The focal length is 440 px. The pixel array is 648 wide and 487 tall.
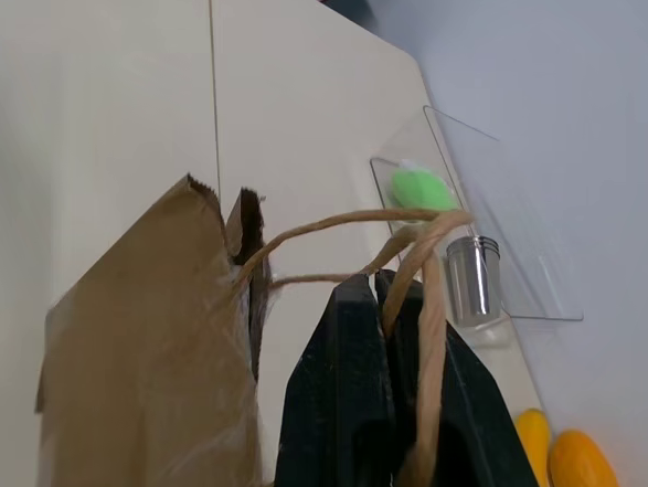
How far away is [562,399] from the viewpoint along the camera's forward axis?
47.6 centimetres

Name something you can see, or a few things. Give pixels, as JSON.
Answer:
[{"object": "looped paper handle", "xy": [333, 219]}]

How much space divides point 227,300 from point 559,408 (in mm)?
495

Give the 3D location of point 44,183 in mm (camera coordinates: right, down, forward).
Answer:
(-170, -36, 264)

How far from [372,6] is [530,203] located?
0.527m

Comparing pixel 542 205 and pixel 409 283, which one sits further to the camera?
pixel 542 205

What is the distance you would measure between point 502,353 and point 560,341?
65 millimetres

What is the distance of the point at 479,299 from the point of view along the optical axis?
0.444 m

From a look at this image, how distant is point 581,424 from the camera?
458mm

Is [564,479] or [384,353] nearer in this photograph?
[384,353]

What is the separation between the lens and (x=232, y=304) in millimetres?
110

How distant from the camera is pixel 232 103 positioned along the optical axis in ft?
1.331

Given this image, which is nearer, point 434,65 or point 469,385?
point 469,385

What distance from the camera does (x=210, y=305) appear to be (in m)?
0.112

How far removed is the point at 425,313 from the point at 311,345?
0.019 meters

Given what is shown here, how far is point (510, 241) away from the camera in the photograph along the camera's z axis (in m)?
0.538

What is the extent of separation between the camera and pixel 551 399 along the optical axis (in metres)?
0.484

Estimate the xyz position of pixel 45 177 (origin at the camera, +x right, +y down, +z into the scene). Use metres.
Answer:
(-0.170, -0.041, 0.266)
